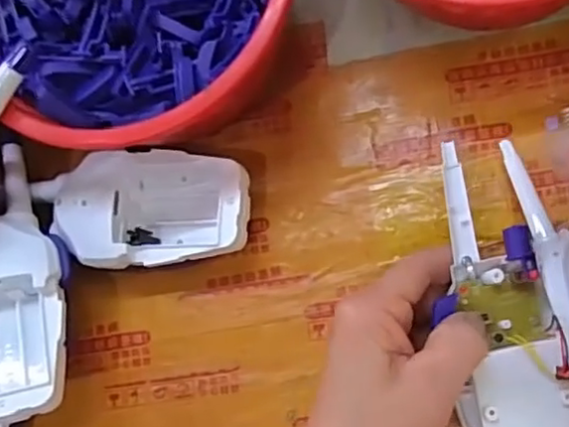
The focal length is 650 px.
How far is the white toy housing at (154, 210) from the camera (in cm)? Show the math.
Endpoints: (31, 195), (249, 178)
Real size ≈ 12.2 cm
Apparent size = sqrt((249 - 31)^2 + (195 - 178)^2) = 219 px
Distance = focal length * real size / apparent size = 650 * 12.2 / 219 = 36.2 cm
